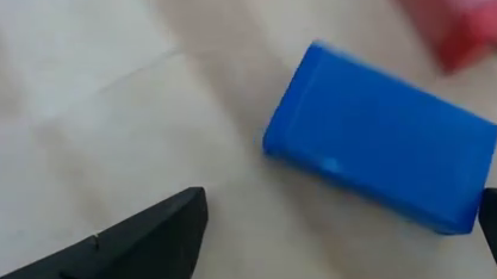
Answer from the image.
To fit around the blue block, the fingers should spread three centimetres.
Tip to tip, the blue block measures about five centimetres.
